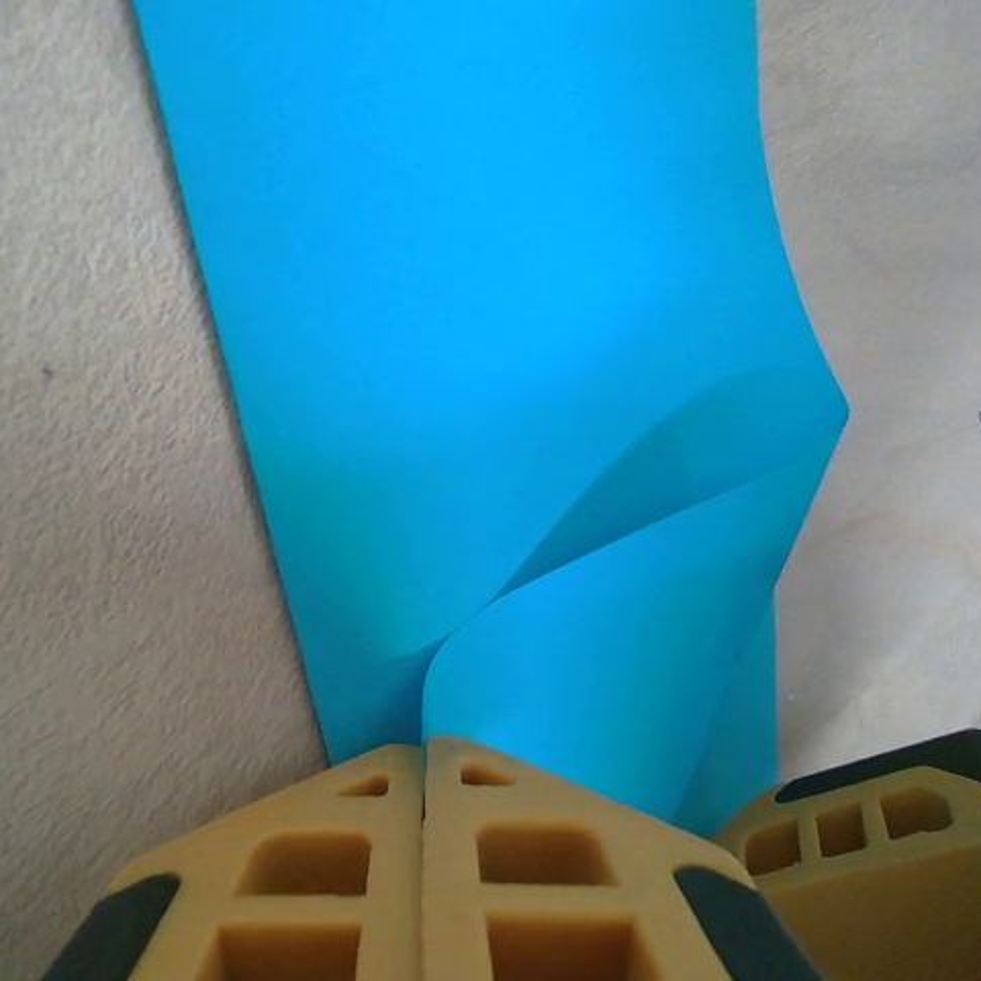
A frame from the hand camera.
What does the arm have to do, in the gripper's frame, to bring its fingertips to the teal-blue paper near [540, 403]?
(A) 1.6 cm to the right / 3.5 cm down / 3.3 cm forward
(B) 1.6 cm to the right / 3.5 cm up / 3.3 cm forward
B

